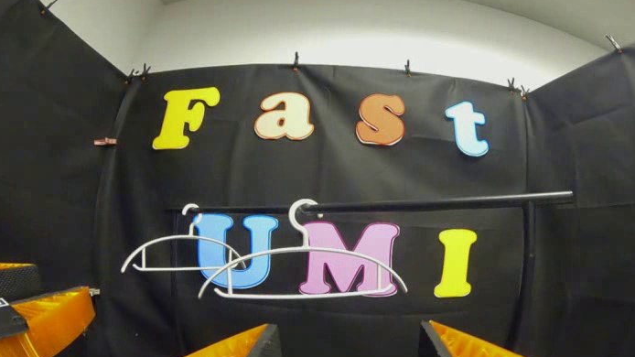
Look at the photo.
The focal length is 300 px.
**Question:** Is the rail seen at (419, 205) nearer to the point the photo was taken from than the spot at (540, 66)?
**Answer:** Yes.

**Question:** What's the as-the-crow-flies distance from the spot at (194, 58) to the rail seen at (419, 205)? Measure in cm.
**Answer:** 165 centimeters.

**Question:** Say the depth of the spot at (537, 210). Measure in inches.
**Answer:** 38 inches.

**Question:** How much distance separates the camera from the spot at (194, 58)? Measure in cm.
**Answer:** 150 centimeters.

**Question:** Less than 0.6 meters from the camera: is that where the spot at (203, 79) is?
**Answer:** No.

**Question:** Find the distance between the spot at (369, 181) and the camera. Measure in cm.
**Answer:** 103 centimeters.

